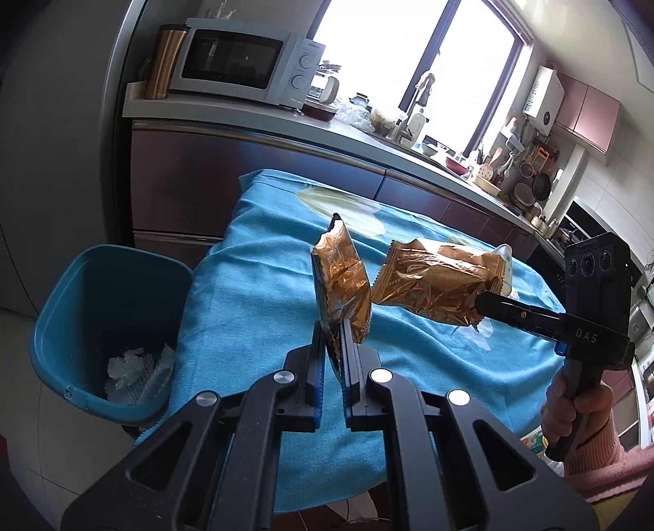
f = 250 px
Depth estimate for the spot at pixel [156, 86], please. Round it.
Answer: 0.38 m
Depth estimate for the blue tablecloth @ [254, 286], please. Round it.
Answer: 0.21 m
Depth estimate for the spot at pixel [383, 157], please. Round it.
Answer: 0.68 m
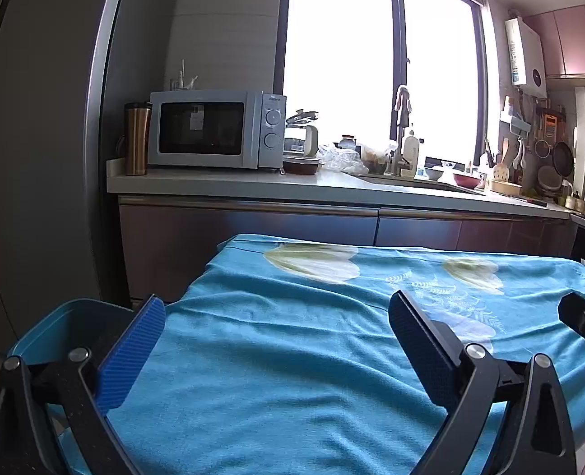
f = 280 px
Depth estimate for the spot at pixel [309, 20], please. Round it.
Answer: 1.11 m
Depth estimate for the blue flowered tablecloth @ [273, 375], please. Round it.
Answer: 0.22 m
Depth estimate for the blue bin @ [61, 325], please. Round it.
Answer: 0.29 m
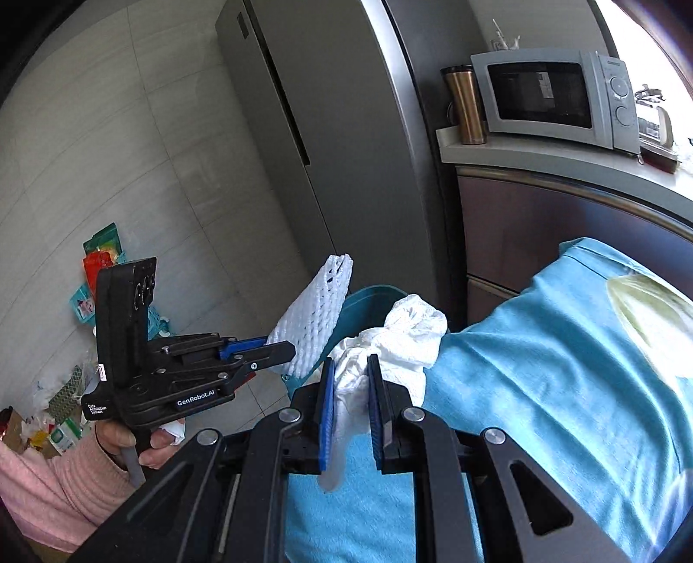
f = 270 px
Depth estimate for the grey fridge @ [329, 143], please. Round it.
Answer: 0.71 m
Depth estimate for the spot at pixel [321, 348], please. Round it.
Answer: 0.22 m
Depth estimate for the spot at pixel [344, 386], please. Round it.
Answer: 0.11 m
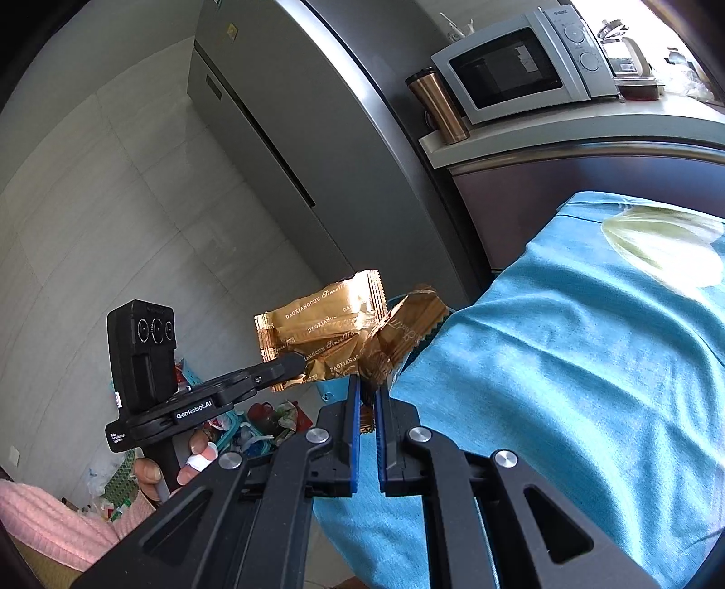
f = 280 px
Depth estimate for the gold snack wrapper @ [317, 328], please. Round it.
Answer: 0.19 m
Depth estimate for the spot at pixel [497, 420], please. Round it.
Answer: 0.15 m
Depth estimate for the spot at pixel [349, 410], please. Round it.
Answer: 0.09 m
